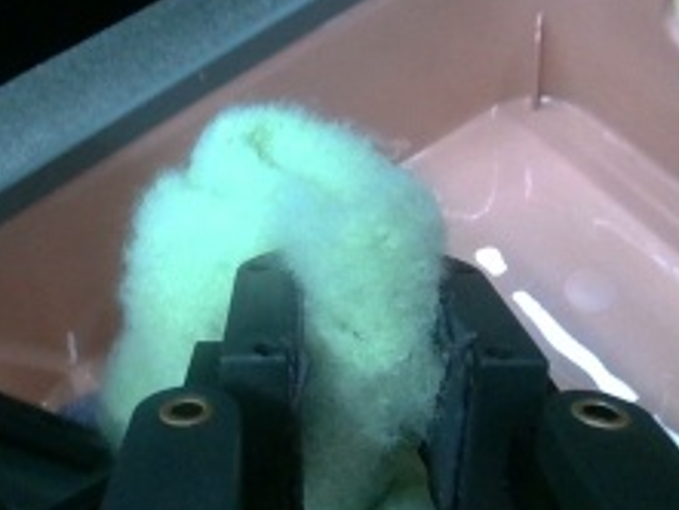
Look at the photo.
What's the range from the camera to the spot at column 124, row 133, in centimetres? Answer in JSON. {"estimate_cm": 19.6}
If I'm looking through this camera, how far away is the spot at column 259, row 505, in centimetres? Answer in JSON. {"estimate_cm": 7.5}
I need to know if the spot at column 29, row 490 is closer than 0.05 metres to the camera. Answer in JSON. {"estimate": false}
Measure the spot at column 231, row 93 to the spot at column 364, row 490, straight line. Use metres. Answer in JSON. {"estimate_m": 0.148}
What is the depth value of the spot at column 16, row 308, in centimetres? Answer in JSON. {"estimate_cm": 21.2}
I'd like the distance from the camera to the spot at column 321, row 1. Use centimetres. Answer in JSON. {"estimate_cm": 20.4}
